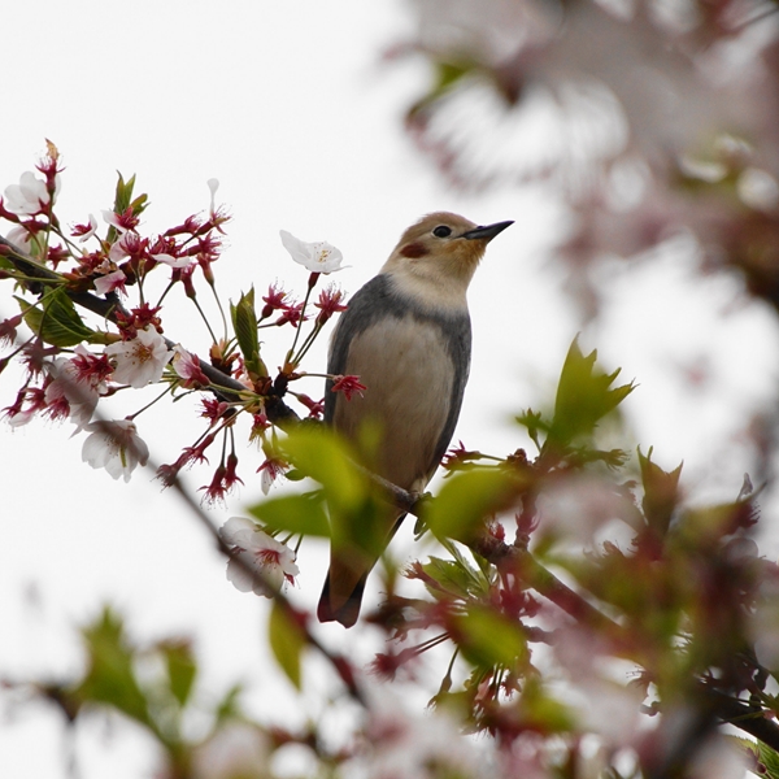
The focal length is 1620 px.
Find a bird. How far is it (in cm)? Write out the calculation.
Location: (403, 379)
Endpoints: (340, 621), (445, 212)
Span in the image = √((445 - 340)² + (621 - 212)²) = 422 px
Physical span ≈ 14.2 cm
Distance = focal length × physical span / span in the image = 1620 × 14.2 / 422 = 54.5 cm
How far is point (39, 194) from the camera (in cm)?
36.5
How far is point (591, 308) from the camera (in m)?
0.257
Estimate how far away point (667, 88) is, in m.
0.243
